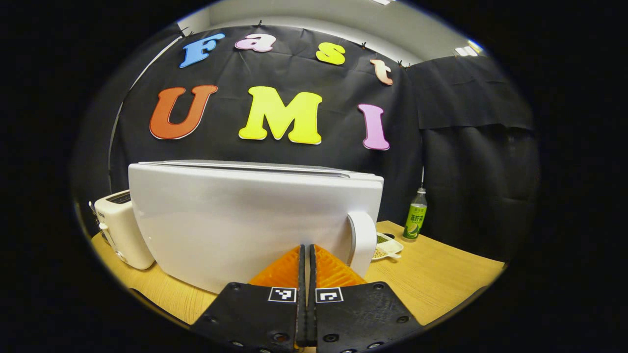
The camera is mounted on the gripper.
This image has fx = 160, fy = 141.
Find the depth of the surface at (256, 270). In centimetres, please. Leave out the unit.
13.2
Distance from the surface at (256, 270) to the surface at (413, 90)? In centimetres, please. Leave out the unit.
128.8
Could you estimate how far the surface at (194, 212) is from the camera? In centimetres, please. Leave out the unit.
11.3
Estimate how far from the lens the surface at (301, 264) is. In centimetres, please. Leave out the unit.
10.4
